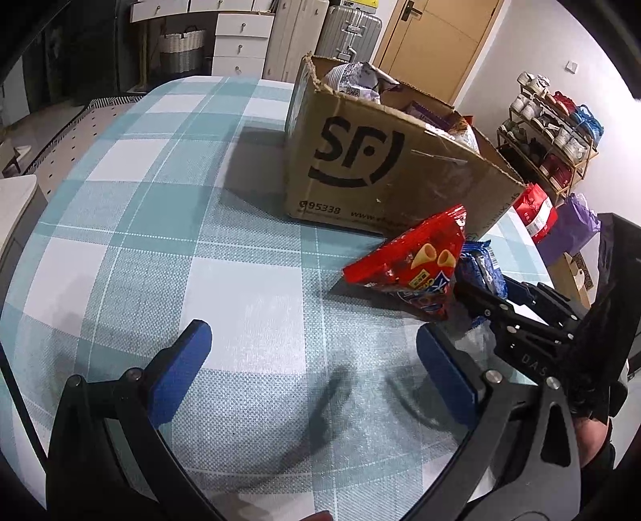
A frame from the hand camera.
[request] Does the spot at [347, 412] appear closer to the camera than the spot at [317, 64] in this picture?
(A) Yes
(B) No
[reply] (A)
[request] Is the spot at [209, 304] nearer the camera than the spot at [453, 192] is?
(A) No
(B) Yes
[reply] (B)
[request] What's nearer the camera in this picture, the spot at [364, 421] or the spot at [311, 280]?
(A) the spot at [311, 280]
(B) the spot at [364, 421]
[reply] (B)
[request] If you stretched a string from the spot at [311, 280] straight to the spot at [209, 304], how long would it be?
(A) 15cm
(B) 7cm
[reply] (B)
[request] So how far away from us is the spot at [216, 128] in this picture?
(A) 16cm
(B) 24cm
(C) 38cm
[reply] (B)
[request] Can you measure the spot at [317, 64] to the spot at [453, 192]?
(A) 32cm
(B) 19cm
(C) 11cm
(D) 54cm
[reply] (B)
